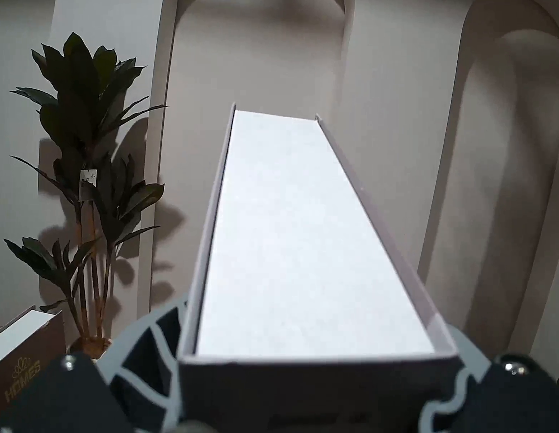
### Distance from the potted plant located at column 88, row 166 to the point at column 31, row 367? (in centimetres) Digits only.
114.7

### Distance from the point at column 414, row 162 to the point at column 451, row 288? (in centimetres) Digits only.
80.5

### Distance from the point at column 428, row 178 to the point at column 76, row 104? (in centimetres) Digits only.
142.9

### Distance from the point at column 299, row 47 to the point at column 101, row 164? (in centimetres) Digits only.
101.5

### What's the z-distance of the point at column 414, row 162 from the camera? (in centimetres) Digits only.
149.9

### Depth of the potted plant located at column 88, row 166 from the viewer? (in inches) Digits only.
52.8

